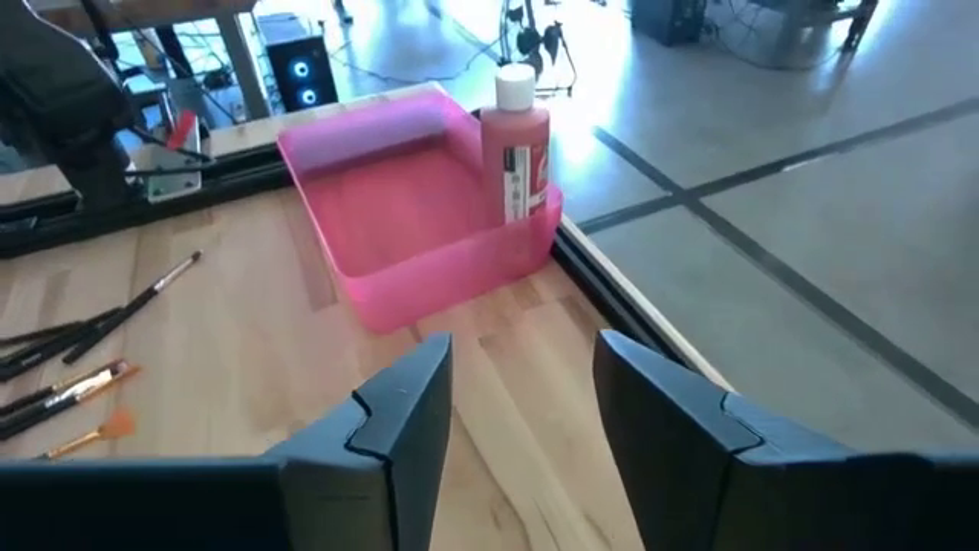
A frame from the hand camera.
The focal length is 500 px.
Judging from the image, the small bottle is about 0.110 m long.
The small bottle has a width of 0.046 m.
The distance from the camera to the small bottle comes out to 0.337 m.
